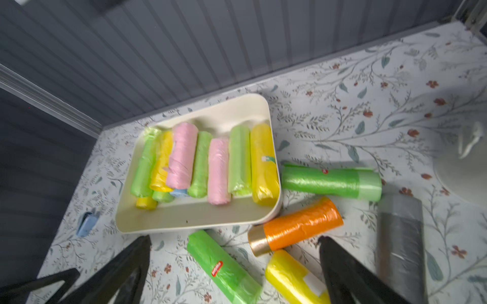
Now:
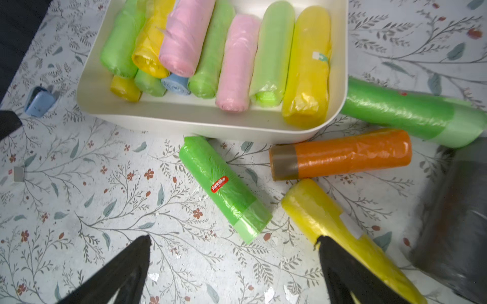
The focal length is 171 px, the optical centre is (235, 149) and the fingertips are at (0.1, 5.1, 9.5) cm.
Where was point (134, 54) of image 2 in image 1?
[151, 185]
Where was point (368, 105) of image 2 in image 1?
[306, 183]
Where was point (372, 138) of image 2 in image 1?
[311, 210]
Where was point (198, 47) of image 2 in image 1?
[190, 170]
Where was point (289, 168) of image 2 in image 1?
[262, 245]
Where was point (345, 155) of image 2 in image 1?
[296, 226]
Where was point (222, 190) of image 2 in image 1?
[219, 274]
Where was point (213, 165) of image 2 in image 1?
[210, 253]
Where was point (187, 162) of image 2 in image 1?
[193, 254]
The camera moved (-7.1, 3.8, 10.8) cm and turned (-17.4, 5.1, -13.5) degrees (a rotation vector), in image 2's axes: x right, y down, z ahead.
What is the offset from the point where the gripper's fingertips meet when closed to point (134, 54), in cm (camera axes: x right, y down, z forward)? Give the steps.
In image 1: (151, 185)
Lens distortion: small, but non-square pixels can throw off triangulation
Depth by eye ≈ 23.0 cm
Right of the camera ≈ -13.6 cm
Down from the camera ≈ -11.9 cm
Offset = (right, down, depth) - fingertips = (-13.6, -11.9, 23.0) - (0.1, 5.1, 9.5) = (-13.7, -17.0, 13.5) cm
Between the fingers? no
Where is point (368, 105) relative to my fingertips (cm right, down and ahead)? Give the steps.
In image 1: (306, 183)
Lens distortion: small
With the camera's turn undone = (306, 183) rotated by (17.4, -5.1, 13.5) degrees = (284, 144)
Disparity in x = 284 - 368 = -84 px
Pixels from centre = 284 - 235 = 49 px
Depth = (focal length · move right - pixels from centre · move ahead) / disparity = (171 · (-7.1) - 49 · 10.8) / (-84) = (-1214.1 - 529.2) / (-84) = -1743.3 / (-84) = 20.8 cm
Right of the camera ≈ 16.2 cm
Down from the camera ≈ -5.0 cm
Offset = (right, down, depth) - fingertips = (16.2, -5.0, 20.8) - (0.1, 5.1, 9.5) = (16.1, -10.1, 11.3) cm
Between the fingers? no
